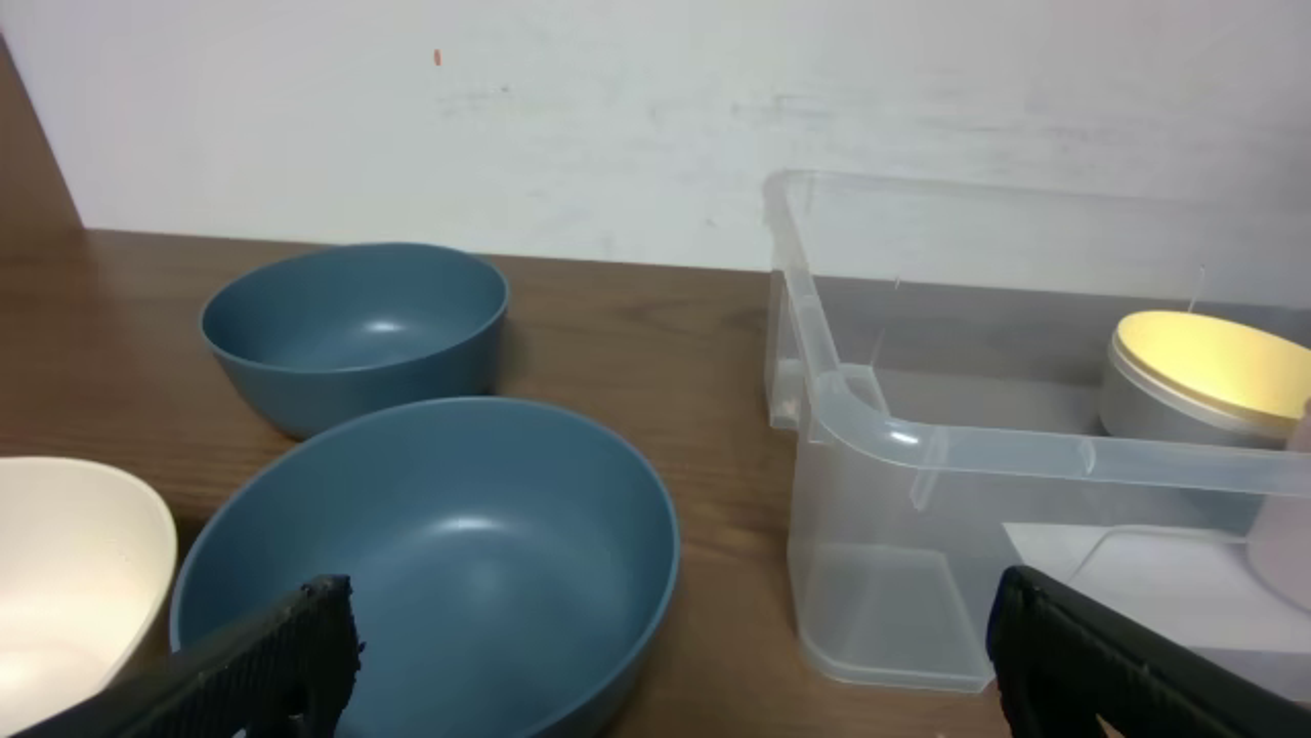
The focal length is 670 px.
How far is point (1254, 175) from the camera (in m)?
0.549
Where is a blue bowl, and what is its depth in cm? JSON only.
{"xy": [353, 331], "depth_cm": 46.1}
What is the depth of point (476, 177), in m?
0.576
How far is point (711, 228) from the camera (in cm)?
59.4
